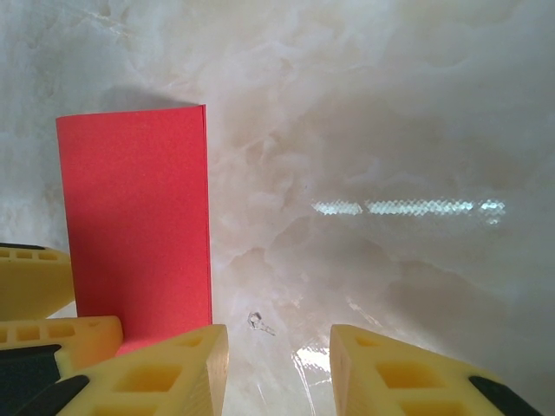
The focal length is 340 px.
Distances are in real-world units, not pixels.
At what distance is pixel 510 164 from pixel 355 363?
6.1 cm

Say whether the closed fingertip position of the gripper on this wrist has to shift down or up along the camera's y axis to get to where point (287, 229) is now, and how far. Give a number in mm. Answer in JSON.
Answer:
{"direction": "up", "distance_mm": 29}

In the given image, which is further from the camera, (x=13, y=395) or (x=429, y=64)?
(x=13, y=395)

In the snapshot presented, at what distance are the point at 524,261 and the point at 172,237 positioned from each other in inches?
5.13

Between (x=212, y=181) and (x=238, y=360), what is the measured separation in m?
0.076

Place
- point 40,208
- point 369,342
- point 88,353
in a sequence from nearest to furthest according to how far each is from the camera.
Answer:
point 369,342
point 88,353
point 40,208

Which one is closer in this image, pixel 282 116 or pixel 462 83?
pixel 462 83

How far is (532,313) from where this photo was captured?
8.2 centimetres

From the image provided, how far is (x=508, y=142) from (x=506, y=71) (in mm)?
17

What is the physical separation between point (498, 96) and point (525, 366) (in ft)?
0.221

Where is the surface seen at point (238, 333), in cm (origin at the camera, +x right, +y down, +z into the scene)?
(-1.7, 5.1, 14.2)

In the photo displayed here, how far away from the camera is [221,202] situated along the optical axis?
14.3 centimetres

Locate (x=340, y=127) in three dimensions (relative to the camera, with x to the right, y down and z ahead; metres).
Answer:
(0.020, -0.027, 0.109)

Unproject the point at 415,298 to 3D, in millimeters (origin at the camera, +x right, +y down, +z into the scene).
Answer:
(40, 25, 99)

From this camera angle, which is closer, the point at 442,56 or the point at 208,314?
the point at 442,56

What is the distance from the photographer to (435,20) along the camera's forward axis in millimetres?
90

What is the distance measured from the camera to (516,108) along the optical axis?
8.1 cm

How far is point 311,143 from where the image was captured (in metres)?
0.115

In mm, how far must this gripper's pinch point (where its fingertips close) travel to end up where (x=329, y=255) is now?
34

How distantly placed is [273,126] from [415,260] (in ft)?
0.219

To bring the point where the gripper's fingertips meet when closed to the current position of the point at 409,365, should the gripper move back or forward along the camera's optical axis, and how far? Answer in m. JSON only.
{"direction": "back", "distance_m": 0.024}

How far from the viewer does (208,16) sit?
13.9 cm

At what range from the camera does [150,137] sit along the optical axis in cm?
15.3

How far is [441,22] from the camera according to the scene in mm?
90

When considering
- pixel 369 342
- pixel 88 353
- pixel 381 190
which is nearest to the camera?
pixel 369 342

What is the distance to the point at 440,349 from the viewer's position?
0.313 ft

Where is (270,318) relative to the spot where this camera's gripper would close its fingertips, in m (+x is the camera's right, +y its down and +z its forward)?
(-0.004, 0.006, 0.038)
